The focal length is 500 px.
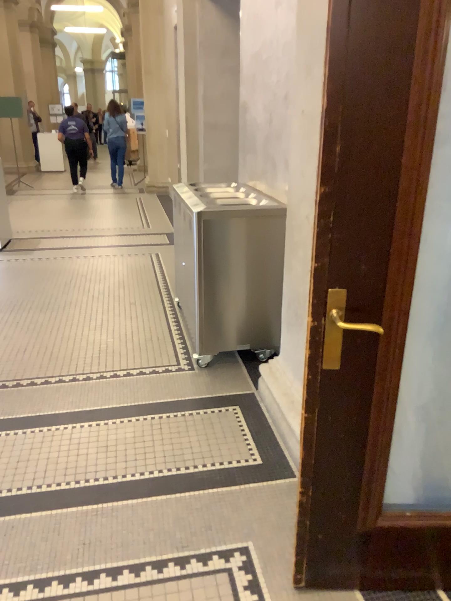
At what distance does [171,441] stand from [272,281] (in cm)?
109

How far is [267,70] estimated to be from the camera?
3.15m

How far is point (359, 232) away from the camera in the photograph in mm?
1254

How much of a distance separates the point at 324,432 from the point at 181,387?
1575 millimetres

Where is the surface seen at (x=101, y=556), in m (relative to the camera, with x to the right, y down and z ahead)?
(-0.46, 0.94, 1.81)

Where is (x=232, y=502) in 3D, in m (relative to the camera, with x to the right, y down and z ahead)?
(0.03, 0.84, 2.06)

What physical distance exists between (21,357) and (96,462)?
51.2 inches

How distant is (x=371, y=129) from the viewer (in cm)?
117

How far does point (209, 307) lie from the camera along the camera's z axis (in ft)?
9.71

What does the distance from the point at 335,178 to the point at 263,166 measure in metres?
2.20

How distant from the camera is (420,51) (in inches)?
43.3

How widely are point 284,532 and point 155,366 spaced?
1505mm

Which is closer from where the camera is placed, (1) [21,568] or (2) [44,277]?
(1) [21,568]

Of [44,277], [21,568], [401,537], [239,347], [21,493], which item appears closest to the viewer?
[401,537]

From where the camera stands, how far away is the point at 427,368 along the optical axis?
1688 mm

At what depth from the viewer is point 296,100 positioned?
222 cm

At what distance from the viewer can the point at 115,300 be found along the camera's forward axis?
14.0 ft

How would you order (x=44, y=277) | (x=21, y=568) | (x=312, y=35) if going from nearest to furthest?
1. (x=21, y=568)
2. (x=312, y=35)
3. (x=44, y=277)

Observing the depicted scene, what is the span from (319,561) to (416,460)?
49 cm

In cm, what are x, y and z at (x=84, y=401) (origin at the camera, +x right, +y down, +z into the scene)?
(-79, 57, 277)

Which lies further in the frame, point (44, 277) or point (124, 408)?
point (44, 277)

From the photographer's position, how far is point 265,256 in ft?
9.53

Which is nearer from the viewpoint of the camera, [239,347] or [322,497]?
[322,497]
